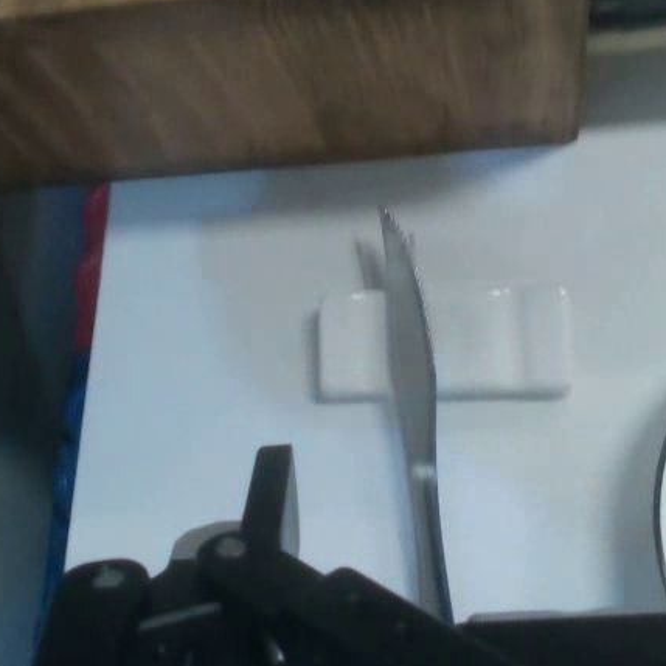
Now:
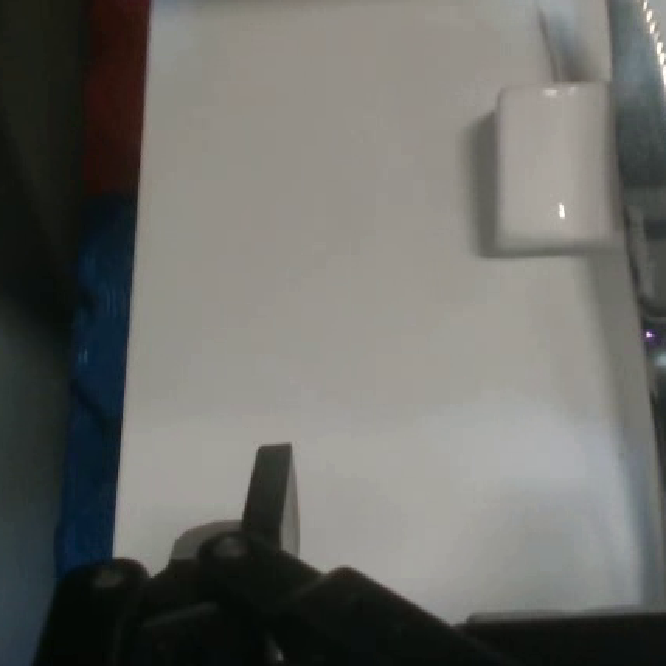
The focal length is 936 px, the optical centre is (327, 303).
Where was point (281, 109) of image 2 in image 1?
[188, 302]
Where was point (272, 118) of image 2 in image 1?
[182, 308]
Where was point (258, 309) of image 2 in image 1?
[166, 437]
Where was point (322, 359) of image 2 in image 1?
[207, 472]
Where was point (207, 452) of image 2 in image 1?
[127, 537]
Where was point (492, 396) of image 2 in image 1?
[317, 497]
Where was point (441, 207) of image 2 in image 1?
[289, 368]
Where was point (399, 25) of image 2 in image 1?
[266, 249]
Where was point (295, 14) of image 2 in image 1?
[200, 240]
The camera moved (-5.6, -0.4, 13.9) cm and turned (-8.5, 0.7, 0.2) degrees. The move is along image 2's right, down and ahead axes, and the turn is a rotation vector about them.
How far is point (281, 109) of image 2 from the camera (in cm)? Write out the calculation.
In image 1: (188, 302)
Lens distortion: small
Corrected for the turn = (188, 302) rotated by (8.5, -0.7, -0.2) degrees = (174, 162)
Parallax in x = 174 - 281 = -107 px
Pixels from centre = 174 - 327 = -153 px
Depth = (focal length * move right - pixels from centre * move ahead) / parallax = (936 * (-5.6) - (-153) * 13.9) / (-107) = (-5241.6 - (-2126.7)) / (-107) = -3114.9 / (-107) = 29.1 cm
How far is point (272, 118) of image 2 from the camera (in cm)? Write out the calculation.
In image 1: (182, 308)
Lens distortion: small
Corrected for the turn = (182, 308) rotated by (8.5, -0.7, -0.2) degrees = (168, 169)
Parallax in x = 168 - 272 = -104 px
Pixels from centre = 168 - 327 = -159 px
Depth = (focal length * move right - pixels from centre * move ahead) / parallax = (936 * (-5.6) - (-159) * 13.9) / (-104) = (-5241.6 - (-2210.1)) / (-104) = -3031.5 / (-104) = 29.1 cm
